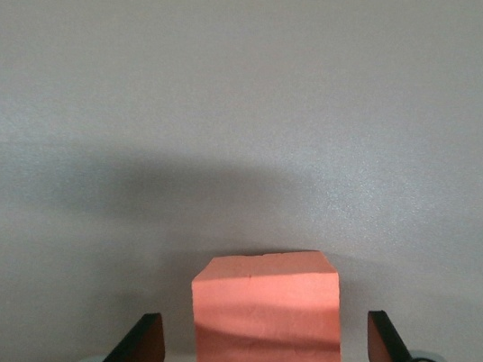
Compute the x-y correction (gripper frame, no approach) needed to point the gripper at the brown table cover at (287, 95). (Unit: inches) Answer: 0.4 to the right, 4.4 up
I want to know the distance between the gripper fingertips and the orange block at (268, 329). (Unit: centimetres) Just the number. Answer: 3.0
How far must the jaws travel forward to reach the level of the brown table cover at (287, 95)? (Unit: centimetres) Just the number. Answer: 4.5
